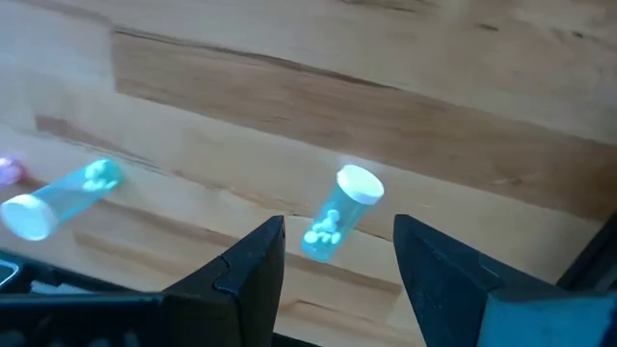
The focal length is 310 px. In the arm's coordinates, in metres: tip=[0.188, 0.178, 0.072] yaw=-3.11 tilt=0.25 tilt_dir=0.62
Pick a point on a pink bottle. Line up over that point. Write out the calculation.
Pink bottle: at (12, 169)
Spot straight below the gripper: (362, 138)
Gap right in the picture ≈ -0.256 m
Gap up in the picture ≈ -0.039 m
Picture right, in the arm's axes = (cos(yaw), sin(yaw)) = (cos(-3.11), sin(-3.11)) = (-1.000, -0.032)
Picture up, in the arm's axes = (-sin(yaw), cos(yaw)) = (0.032, -1.000)
Move = gap right × picture right + gap up × picture up = -0.256 × (-1.000, -0.032) + (-0.039) × (0.032, -1.000) = (0.255, 0.047) m
Goal = tip + move = (0.188, 0.178) + (0.255, 0.047) = (0.443, 0.225) m
Length of the move = √(0.255² + 0.047²) = 0.259 m
Lined up already (within 0.02 m)? 0.259 ≥ 0.02, so no
